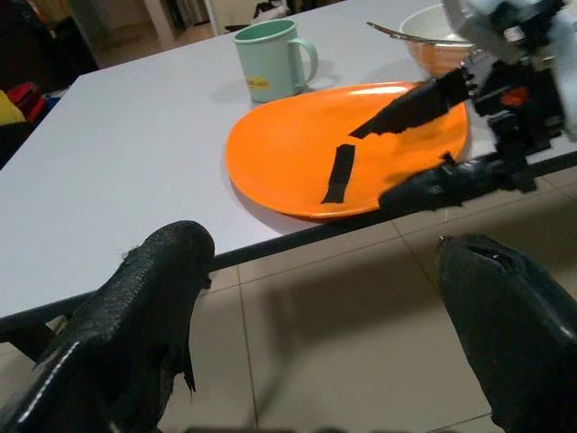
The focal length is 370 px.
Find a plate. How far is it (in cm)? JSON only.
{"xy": [283, 144], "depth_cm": 37.8}
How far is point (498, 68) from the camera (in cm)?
18.6
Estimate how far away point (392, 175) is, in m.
0.301
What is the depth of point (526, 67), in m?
0.175
